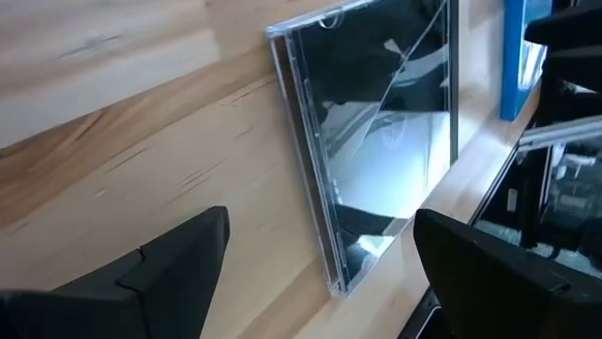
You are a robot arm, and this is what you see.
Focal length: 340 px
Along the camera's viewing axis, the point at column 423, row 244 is 10 cm out.
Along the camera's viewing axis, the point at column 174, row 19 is 9 cm out.
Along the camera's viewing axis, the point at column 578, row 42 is 20 cm out.
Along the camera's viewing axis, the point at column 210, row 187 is 11 cm out.
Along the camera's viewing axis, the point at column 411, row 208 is 24 cm out.
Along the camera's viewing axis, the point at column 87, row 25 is 8 cm out.
